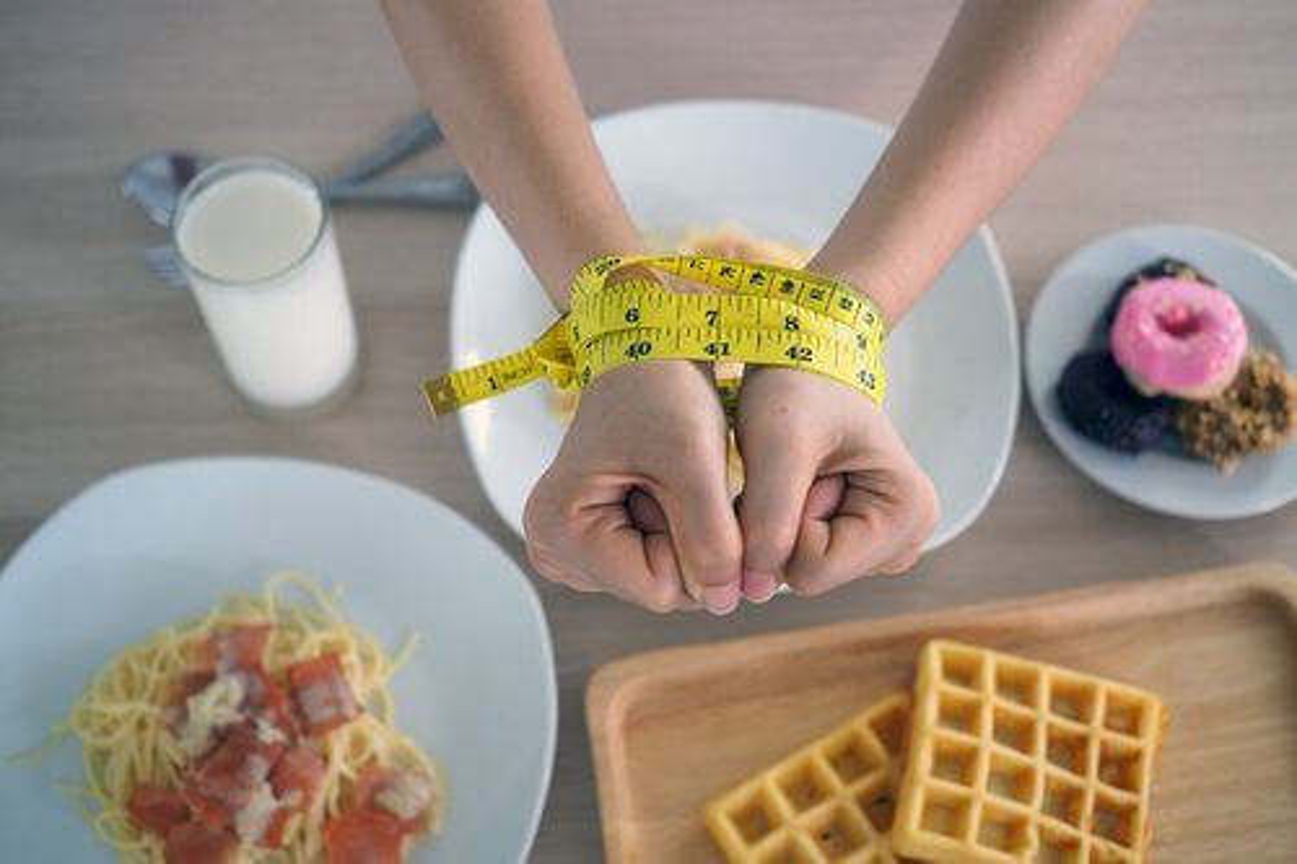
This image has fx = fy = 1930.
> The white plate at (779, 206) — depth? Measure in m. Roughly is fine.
0.90 metres
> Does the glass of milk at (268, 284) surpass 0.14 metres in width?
no
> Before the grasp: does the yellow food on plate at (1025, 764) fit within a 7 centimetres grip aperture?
no
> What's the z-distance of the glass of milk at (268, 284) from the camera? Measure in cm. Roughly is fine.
78 centimetres
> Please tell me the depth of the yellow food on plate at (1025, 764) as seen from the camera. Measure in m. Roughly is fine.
0.76 metres
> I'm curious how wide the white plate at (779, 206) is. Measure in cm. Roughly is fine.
25 centimetres
